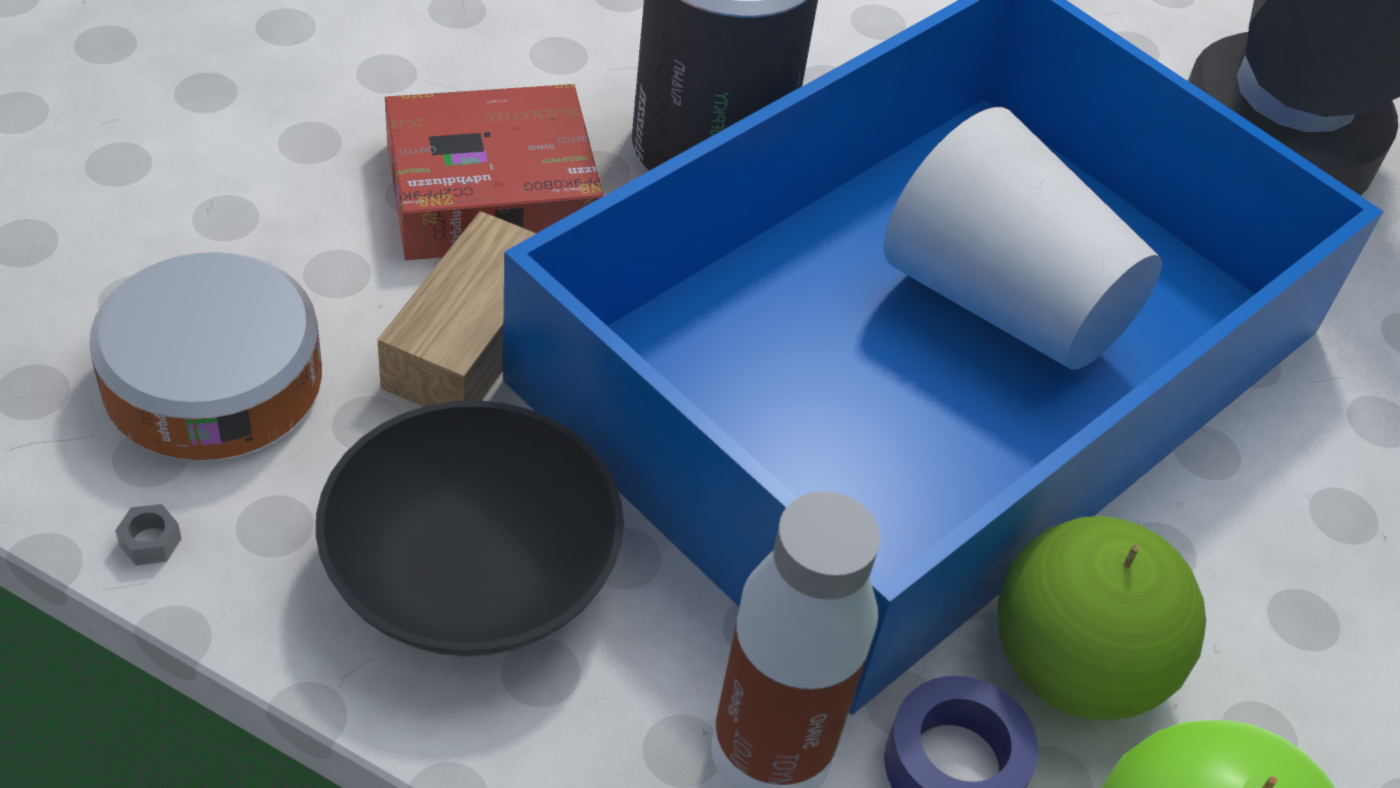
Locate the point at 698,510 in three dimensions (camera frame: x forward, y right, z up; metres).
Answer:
(0.634, -0.001, -0.043)

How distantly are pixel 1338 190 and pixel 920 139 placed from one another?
19.4cm

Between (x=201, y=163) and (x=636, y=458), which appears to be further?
(x=201, y=163)

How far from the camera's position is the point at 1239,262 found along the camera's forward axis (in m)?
0.775

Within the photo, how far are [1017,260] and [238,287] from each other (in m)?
0.307

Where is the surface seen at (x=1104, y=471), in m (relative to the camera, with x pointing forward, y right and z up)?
(0.657, 0.153, -0.029)

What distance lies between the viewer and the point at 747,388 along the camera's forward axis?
28.04 inches

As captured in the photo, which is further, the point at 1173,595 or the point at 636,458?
the point at 636,458

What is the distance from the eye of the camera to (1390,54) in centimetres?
74.7

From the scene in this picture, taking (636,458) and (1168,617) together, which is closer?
(1168,617)

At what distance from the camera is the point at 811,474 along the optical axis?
0.687 m

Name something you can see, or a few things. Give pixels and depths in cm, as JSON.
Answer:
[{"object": "box", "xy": [486, 161], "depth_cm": 74.5}, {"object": "block", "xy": [453, 321], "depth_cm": 68.4}]

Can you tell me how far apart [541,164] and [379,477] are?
0.172 m

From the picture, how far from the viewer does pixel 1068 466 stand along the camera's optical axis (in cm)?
61.6

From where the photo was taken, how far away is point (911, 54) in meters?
0.764

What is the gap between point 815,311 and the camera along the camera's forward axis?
0.744 metres

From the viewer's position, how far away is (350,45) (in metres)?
0.830

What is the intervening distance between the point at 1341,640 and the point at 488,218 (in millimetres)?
378
